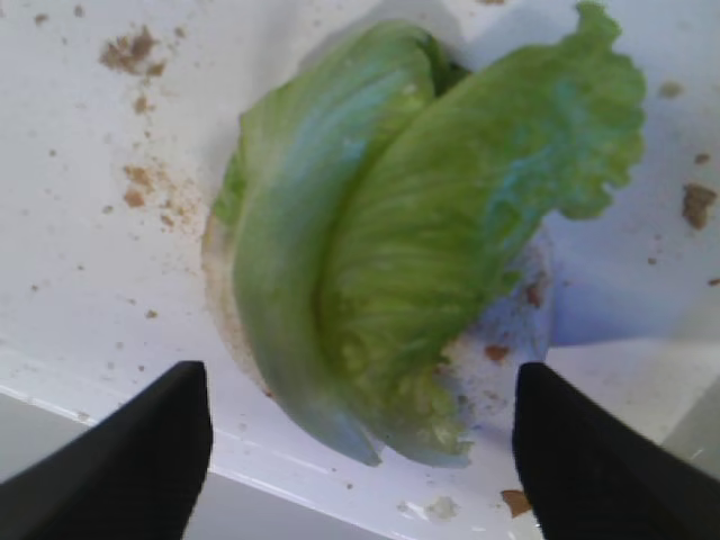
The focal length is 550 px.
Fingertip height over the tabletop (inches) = 1.4
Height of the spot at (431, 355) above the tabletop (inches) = 1.3
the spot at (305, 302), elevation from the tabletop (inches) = 1.3
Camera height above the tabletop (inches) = 5.1
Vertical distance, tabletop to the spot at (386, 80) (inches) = 1.0
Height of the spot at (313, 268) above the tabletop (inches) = 1.3
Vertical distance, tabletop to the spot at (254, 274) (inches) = 1.4
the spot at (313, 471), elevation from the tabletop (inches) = 0.0
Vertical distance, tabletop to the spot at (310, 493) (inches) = 0.0
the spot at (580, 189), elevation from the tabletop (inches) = 1.1
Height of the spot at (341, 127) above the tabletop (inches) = 1.2
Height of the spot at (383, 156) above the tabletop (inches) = 1.2
